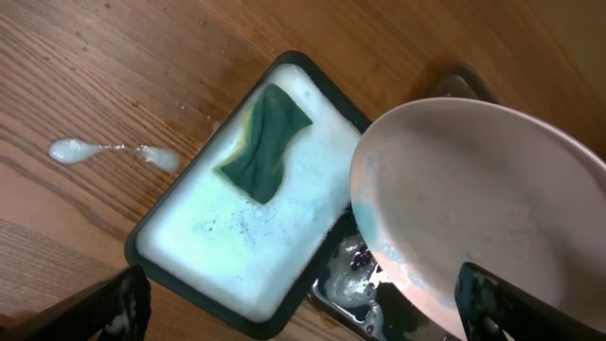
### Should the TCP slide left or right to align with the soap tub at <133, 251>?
Left

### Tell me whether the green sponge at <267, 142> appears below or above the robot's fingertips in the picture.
Above

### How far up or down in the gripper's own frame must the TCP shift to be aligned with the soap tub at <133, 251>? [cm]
Down by 13.3 cm

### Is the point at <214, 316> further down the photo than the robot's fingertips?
Yes

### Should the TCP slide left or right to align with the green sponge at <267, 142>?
Left

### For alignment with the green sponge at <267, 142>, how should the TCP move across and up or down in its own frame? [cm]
Left by 4.0 cm, down by 5.0 cm

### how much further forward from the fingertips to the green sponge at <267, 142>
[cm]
25.0 cm

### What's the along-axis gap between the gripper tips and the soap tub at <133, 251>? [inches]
6.5 in

